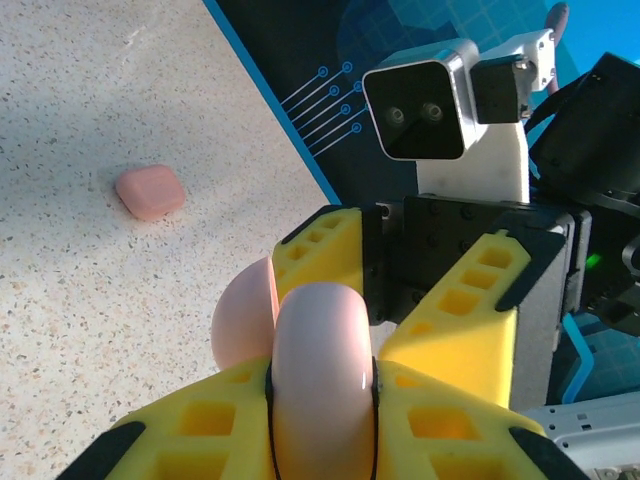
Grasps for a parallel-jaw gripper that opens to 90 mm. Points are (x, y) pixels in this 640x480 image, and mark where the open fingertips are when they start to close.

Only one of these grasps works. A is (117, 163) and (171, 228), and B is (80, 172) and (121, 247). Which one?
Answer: A

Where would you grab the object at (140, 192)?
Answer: [[127, 163], [168, 227]]

